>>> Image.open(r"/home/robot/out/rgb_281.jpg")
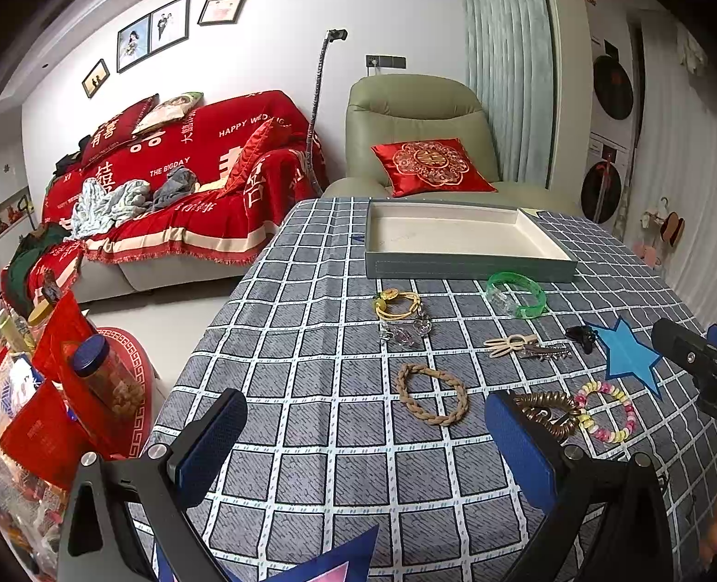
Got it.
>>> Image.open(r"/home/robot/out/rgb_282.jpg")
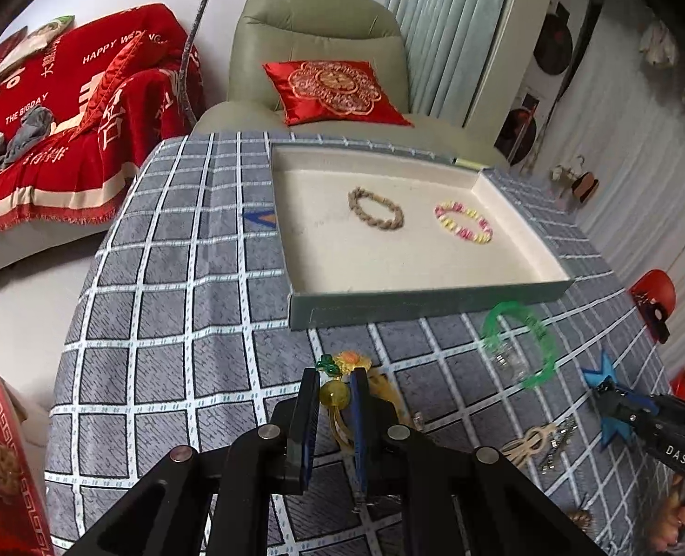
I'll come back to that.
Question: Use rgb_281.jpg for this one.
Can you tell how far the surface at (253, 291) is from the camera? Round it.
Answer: 0.32 meters or so.

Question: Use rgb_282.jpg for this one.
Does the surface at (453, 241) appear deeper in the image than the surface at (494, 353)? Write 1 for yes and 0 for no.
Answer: 1

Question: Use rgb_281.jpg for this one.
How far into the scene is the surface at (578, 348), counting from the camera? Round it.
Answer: It's about 0.22 meters away.

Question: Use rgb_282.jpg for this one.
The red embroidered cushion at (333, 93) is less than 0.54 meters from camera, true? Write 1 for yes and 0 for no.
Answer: 0

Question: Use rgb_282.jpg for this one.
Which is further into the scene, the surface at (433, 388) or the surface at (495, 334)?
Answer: the surface at (495, 334)

